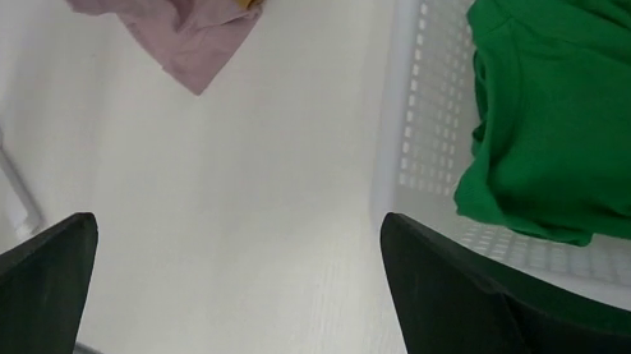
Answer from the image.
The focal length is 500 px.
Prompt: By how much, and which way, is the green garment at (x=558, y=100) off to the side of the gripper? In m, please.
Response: Right 0.201 m.

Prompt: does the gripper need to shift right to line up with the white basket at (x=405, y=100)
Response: Yes.

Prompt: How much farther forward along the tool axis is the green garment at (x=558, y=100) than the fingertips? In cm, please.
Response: Approx. 14.6 cm.

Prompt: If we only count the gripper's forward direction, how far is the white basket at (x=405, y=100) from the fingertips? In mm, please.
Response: Approx. 152 mm.

